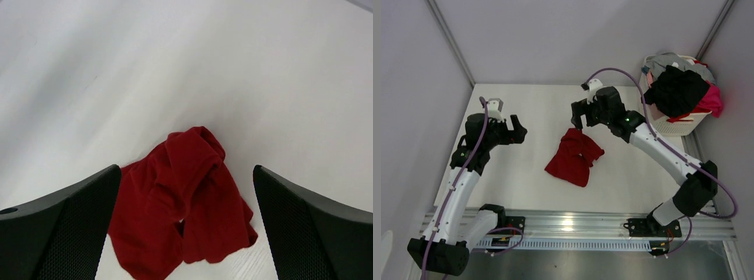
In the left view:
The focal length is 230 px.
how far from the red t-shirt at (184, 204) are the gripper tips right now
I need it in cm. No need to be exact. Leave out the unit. 16
